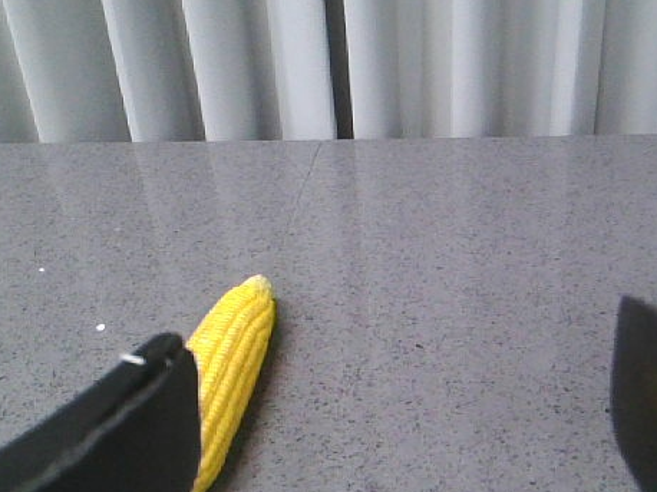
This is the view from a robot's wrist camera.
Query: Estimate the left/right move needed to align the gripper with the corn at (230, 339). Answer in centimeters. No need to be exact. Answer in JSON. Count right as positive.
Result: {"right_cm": -11}
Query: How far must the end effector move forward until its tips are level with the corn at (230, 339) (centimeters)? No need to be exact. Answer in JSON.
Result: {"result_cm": 27}
